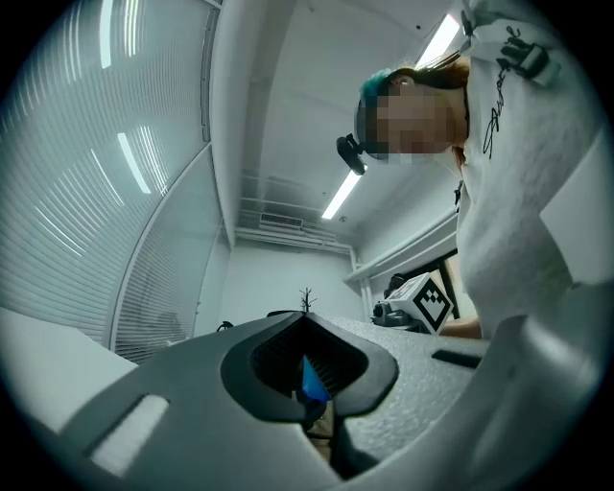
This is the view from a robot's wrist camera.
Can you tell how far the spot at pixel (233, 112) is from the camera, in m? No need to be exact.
1.3 m
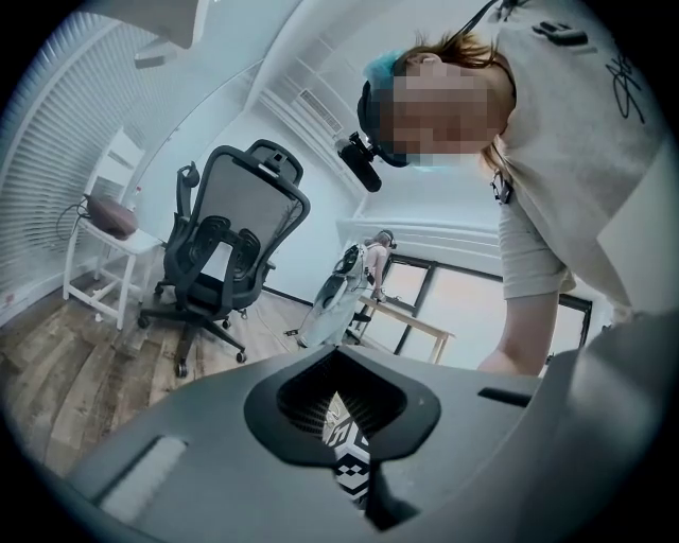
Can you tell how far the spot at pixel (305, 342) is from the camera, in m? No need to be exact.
1.5 m
